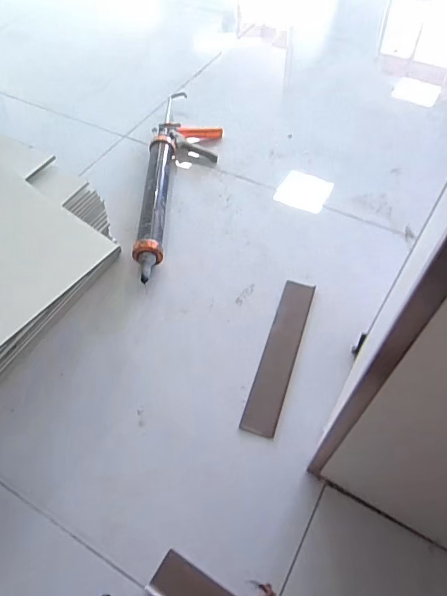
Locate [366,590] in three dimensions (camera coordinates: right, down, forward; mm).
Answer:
(191, 391, 575)

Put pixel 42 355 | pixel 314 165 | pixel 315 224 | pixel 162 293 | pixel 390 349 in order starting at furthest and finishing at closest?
pixel 314 165 > pixel 315 224 > pixel 162 293 > pixel 42 355 > pixel 390 349

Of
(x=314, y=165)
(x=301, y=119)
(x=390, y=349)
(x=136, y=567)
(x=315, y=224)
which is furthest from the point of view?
(x=301, y=119)

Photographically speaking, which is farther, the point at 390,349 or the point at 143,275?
the point at 143,275

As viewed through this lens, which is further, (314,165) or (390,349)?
(314,165)

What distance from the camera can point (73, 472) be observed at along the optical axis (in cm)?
66.2

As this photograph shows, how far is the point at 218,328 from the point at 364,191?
539 millimetres

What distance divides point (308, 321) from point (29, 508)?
0.553 m

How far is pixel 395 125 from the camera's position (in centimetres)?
115.3

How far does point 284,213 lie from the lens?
0.997 meters

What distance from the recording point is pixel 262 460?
2.190ft

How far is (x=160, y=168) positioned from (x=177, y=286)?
33.9 cm

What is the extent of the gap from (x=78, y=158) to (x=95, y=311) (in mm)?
474

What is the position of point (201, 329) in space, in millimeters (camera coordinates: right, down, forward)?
(-42, 59, 808)

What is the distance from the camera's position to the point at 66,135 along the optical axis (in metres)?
1.144

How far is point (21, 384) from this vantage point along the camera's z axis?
0.751 m

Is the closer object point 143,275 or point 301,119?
point 143,275

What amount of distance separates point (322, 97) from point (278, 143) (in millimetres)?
365

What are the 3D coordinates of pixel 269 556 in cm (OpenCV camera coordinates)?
(6.4, 36.0, 59.7)

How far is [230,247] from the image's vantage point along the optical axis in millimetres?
941

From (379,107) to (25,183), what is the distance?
1.054 m

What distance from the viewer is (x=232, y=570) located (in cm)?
58.8

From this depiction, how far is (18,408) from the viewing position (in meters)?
0.727
